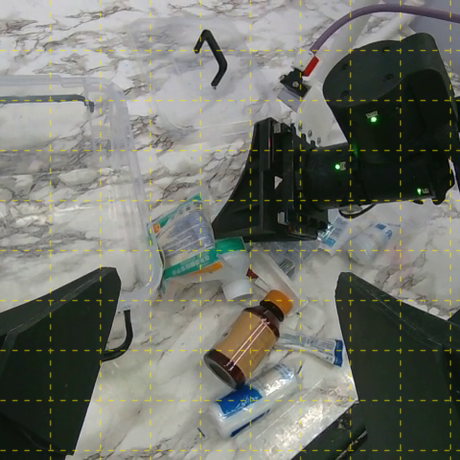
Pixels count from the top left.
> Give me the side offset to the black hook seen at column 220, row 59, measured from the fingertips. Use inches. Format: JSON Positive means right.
{"right_in": -0.7}
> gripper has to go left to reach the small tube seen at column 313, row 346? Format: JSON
{"result": false}
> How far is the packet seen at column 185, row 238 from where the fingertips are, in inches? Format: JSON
{"result_in": 8.7}
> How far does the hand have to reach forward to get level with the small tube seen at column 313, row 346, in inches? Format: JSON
{"result_in": 3.2}
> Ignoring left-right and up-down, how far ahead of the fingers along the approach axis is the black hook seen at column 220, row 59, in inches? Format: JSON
{"result_in": 16.3}
